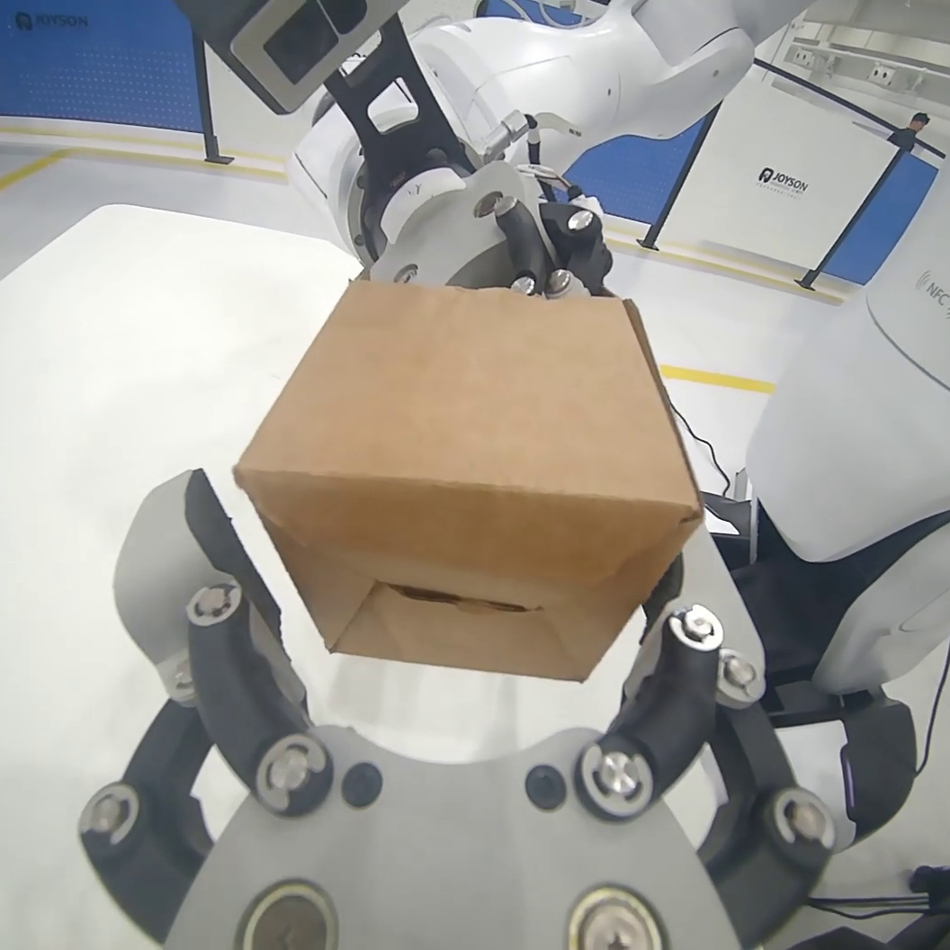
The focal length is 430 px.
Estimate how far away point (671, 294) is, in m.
2.465
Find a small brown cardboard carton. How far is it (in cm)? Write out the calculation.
Pixel: (469, 479)
Edge pixels: (240, 461), (699, 497)
Size in the image = sqrt((699 - 240)^2 + (497 - 461)^2) = 460 px
Real size: about 8.5 cm
Distance = focal length * real size / size in the image = 430 * 8.5 / 460 = 7.9 cm
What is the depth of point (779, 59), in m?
2.505
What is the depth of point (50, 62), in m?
2.015
